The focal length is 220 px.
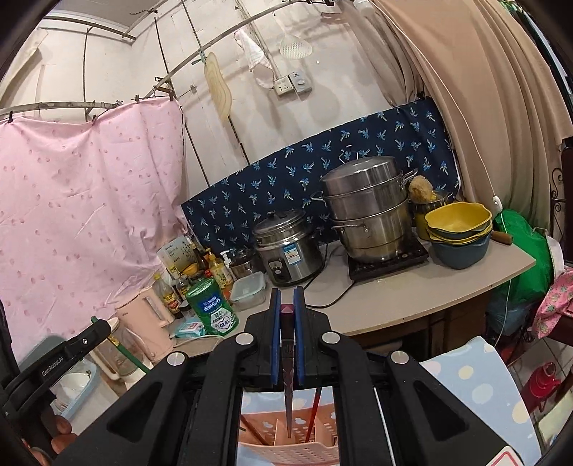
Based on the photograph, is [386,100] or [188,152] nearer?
[386,100]

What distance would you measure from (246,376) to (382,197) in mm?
643

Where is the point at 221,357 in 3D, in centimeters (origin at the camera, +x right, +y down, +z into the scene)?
(-2.3, 3.9, 6.5)

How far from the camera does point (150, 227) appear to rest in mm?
964

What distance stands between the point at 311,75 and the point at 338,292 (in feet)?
3.39

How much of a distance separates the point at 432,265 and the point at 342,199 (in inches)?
14.66

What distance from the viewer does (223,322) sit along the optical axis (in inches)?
27.72

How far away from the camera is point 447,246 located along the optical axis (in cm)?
51.5

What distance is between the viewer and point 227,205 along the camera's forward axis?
1129mm

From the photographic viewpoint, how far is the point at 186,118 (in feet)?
3.58

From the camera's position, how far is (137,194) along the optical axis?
88.9 cm

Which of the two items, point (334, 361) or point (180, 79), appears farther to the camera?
point (180, 79)

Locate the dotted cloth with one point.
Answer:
(476,387)

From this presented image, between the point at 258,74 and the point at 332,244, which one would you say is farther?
the point at 332,244

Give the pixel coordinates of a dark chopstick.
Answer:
(287, 373)

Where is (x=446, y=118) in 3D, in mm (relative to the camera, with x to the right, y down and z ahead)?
(658, -510, 644)

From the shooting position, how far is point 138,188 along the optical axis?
0.89 metres

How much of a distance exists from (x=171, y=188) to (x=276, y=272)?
0.76 metres

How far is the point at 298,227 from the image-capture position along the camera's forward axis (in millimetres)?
841

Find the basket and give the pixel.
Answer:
(290, 453)
